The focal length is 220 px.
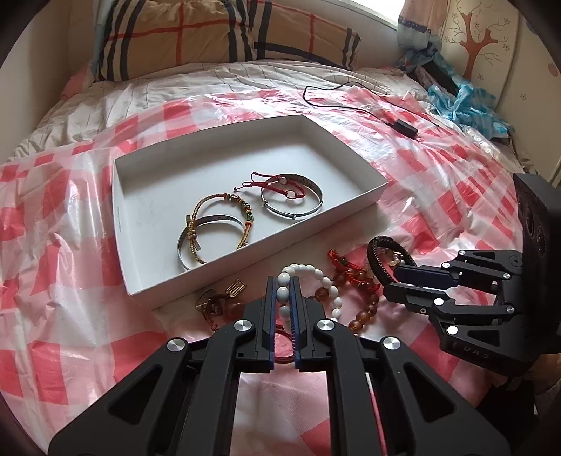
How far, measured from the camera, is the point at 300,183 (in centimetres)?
25.3

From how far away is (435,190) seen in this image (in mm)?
282

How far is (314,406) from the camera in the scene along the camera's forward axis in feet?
0.31

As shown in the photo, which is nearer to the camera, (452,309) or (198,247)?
(452,309)

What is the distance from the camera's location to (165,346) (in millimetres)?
64

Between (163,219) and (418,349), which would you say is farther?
(163,219)

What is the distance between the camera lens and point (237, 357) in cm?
6.7

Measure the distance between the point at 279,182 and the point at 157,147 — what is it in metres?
0.16

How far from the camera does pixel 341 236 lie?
0.710 feet

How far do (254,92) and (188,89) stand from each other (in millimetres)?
199

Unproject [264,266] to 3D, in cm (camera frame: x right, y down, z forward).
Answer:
(-1.3, 3.2, 18.2)

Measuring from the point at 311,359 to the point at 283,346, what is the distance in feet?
0.27

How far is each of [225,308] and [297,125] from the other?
0.29m

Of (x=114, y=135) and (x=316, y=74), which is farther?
(x=316, y=74)

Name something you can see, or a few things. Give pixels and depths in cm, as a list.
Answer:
- box (380,190): 23.9 cm

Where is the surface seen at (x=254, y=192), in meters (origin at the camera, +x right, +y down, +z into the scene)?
(-0.028, -0.040, 0.236)

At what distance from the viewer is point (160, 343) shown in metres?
0.13

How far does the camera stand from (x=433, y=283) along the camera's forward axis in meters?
0.14
